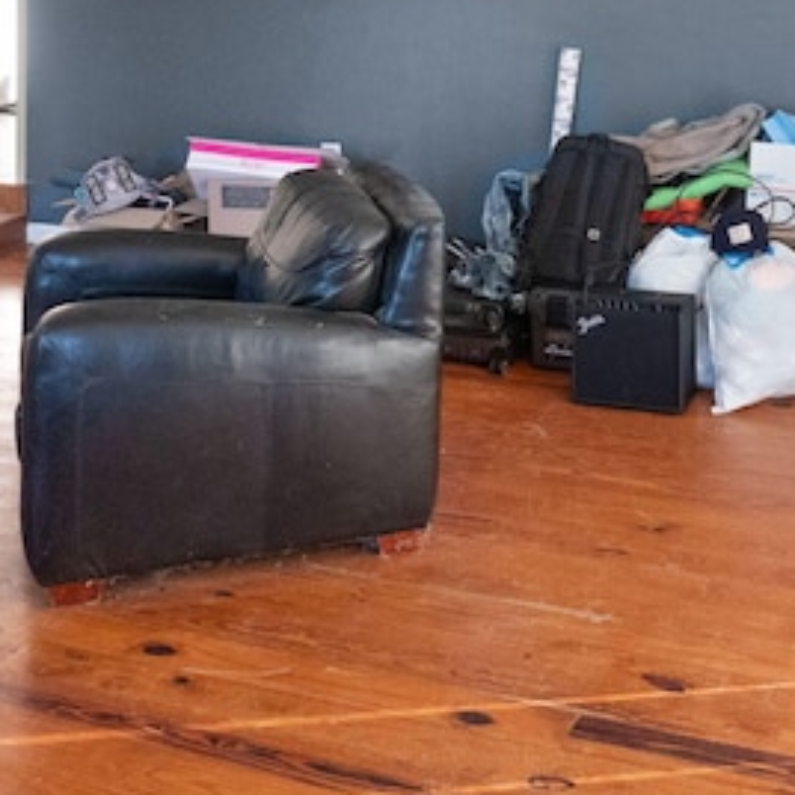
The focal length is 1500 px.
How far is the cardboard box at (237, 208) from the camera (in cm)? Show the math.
Opposite edges: (206, 185), (278, 185)
True span: about 27.9 cm
Span in the image = 278 - 206 = 72 px
Depth = focal length * true span / span in the image = 1500 * 27.9 / 72 = 581.2 cm
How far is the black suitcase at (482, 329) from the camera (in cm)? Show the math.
Opposite edges: (448, 285), (501, 374)
True span: about 35.1 cm
Span in the image = sqrt((501 - 448)^2 + (374 - 285)^2) = 104 px
Depth = focal length * true span / span in the image = 1500 * 35.1 / 104 = 506.2 cm
